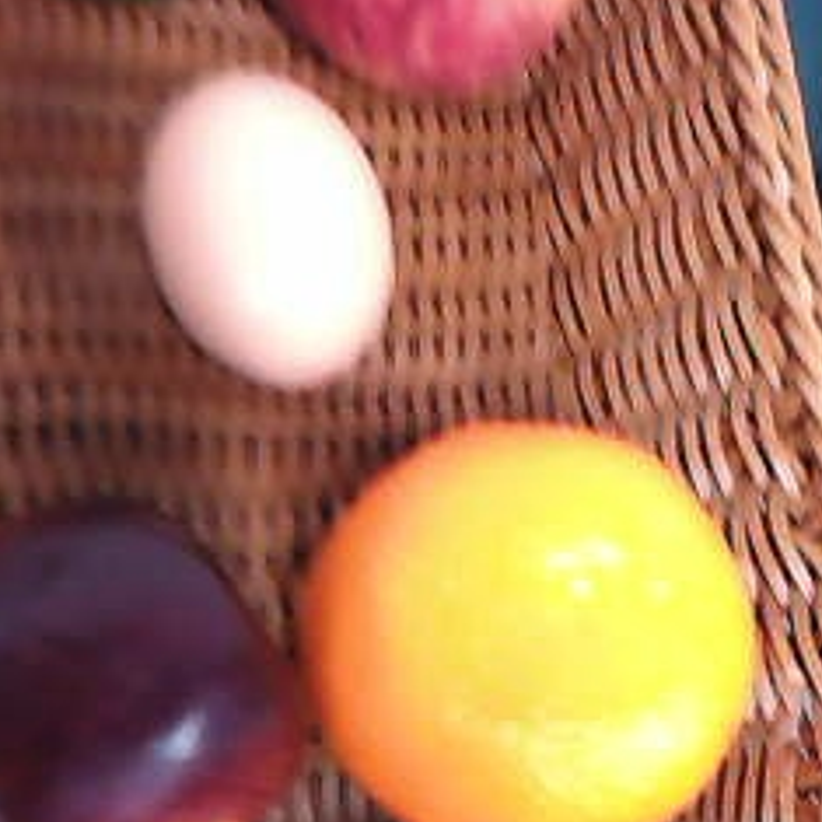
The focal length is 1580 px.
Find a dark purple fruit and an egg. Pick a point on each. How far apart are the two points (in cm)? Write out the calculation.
Dark purple fruit: at (68, 722), depth ≈ 22.1 cm
Egg: at (260, 190), depth ≈ 27.8 cm
Difference across the image ≈ 9.0 cm
Depth difference = 27.8 − 22.1 = 5.7 cm
Straight-line distance = √(difference across the image² + depth difference²) = √(9.0² + 5.7²) = 10.7 cm
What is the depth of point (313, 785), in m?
0.292
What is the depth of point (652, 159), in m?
0.325
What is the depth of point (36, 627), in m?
0.223
